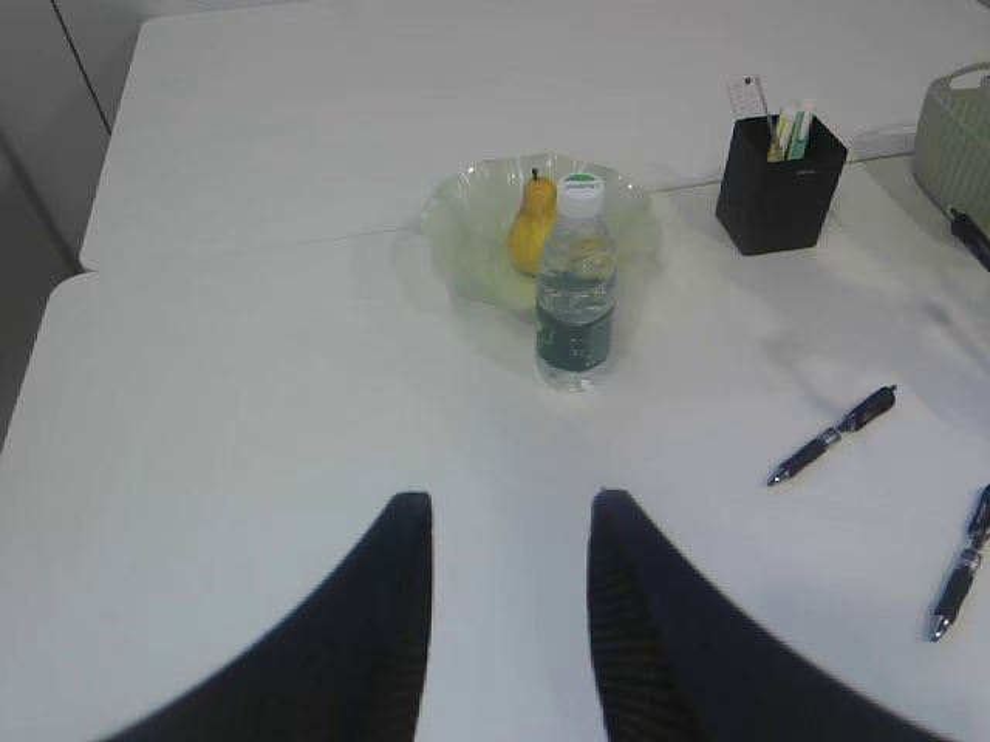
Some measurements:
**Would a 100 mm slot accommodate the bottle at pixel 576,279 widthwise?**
yes

